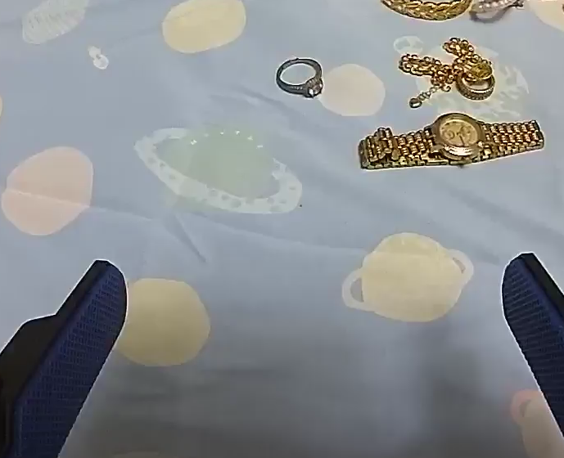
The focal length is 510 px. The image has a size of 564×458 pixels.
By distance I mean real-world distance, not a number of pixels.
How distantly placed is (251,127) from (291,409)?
11.5 centimetres

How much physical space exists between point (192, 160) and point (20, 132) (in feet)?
0.318

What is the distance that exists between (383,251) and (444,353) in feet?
0.141

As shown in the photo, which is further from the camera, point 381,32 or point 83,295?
point 381,32

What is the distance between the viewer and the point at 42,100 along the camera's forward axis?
23.3 centimetres

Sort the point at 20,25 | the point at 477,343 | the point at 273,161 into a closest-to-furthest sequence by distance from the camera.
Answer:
the point at 477,343
the point at 273,161
the point at 20,25

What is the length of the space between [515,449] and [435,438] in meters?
0.027

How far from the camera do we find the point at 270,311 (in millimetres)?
174

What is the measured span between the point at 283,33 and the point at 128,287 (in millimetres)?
141

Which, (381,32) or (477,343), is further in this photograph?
(381,32)

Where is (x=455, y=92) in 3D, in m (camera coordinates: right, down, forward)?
(0.076, -0.058, 0.207)

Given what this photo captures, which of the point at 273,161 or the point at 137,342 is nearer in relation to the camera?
the point at 137,342

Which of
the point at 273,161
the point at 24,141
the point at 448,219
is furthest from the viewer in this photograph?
the point at 24,141

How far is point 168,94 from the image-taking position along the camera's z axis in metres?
0.224

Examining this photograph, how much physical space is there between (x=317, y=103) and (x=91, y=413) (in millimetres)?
154

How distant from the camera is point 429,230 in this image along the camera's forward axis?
179 mm

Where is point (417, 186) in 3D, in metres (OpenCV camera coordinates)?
(0.051, -0.015, 0.187)

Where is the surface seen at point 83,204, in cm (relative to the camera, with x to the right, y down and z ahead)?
(-8.3, -0.8, 20.2)

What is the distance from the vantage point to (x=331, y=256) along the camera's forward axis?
18.0 cm

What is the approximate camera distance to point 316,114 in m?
0.209

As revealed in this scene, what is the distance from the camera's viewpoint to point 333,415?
155mm

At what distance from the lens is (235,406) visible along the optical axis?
0.160m

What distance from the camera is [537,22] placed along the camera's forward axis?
22.0 centimetres
